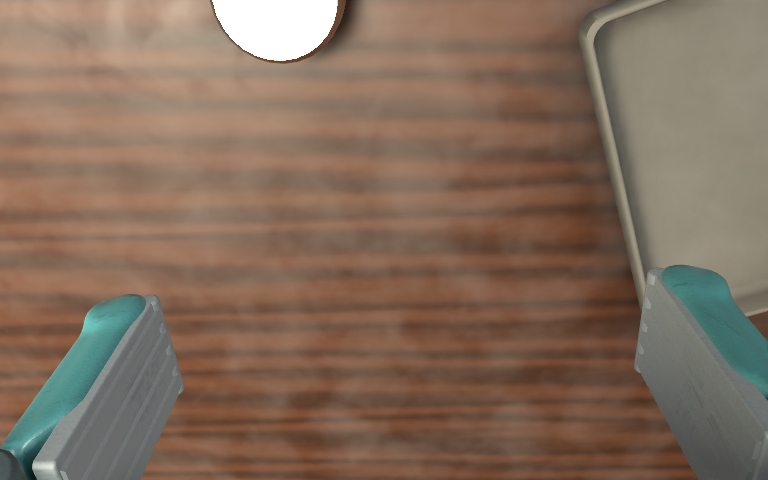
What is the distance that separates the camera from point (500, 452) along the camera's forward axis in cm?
52.2

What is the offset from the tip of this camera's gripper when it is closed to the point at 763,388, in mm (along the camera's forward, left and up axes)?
(-39, -52, -4)

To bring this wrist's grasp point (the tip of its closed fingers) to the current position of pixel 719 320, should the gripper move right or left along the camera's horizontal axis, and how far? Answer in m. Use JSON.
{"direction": "right", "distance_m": 0.053}

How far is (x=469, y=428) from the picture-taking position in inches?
20.05

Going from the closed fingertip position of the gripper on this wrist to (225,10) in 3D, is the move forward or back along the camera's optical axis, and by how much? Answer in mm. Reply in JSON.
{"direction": "forward", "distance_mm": 199}

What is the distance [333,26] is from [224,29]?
0.186 feet

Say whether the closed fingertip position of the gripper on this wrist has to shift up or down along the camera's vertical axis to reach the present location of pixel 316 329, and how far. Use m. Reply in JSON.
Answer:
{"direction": "down", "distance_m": 0.046}

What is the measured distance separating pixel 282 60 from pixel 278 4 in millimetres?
28

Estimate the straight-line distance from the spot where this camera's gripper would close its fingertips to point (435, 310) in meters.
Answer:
0.322

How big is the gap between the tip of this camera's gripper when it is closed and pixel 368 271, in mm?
304

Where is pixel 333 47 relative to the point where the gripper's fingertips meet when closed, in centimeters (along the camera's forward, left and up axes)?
(23.1, 3.2, 12.7)

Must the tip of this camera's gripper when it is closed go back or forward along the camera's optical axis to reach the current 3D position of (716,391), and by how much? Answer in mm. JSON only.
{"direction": "back", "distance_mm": 35}

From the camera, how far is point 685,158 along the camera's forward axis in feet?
1.284

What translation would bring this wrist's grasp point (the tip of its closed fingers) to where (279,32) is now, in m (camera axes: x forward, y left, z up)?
(0.204, 0.058, 0.126)

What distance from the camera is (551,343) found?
466 millimetres

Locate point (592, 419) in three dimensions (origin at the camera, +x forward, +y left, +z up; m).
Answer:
(0.502, -0.161, -0.139)

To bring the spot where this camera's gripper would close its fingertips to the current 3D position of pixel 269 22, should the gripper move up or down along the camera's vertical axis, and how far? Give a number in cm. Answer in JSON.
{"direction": "up", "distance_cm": 13.1}

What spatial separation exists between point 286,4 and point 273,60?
30 mm

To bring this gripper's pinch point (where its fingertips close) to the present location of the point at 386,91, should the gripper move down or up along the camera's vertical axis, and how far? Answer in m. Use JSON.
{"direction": "up", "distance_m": 0.104}

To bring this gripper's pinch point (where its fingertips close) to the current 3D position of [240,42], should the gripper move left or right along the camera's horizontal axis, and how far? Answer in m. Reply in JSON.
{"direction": "left", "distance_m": 0.079}
